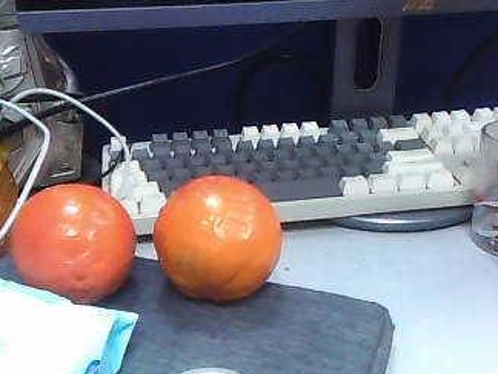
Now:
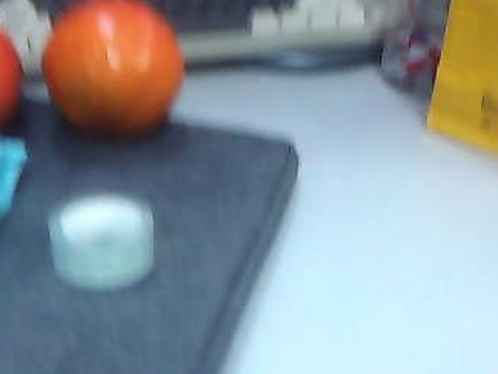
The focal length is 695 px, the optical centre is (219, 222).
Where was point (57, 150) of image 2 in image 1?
[163, 312]
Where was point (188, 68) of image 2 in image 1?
[283, 228]
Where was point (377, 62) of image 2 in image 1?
[466, 222]
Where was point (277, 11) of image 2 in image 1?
[367, 174]
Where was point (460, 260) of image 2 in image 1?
out of view
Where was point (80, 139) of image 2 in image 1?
[184, 301]
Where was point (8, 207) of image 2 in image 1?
[119, 366]
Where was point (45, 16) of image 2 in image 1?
[154, 182]
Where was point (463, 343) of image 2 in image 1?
out of view
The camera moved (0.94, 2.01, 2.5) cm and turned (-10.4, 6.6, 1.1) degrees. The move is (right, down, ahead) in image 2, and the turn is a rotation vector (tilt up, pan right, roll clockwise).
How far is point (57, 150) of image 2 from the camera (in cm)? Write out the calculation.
Match in image 1: (163, 312)
Lens distortion: small
Without the rotation = (163, 312) rotated by (10.4, -6.6, -1.1) degrees = (82, 187)
Shift in y = 187 − 150 = 37 px
Pixels from centre = 187 − 222 = -35 px
Depth = (focal length × move down − pixels from centre × move ahead) ÷ shift = (695 × 2.01 − (-35) × 2.5) ÷ 37 = (1396.95 − (-87.5)) ÷ 37 = 1484.45 ÷ 37 = 40.1 cm
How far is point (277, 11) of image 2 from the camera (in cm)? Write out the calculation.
Match in image 1: (367, 174)
Lens distortion: small
Without the rotation = (367, 174) rotated by (10.4, -6.6, -1.1) degrees = (286, 44)
Shift in y = 44 − 11 = 33 px
Pixels from centre = 44 − 222 = -178 px
Depth = (focal length × move down − pixels from centre × move ahead) ÷ shift = (695 × 2.01 − (-178) × 2.5) ÷ 33 = (1396.95 − (-445)) ÷ 33 = 1841.95 ÷ 33 = 55.8 cm
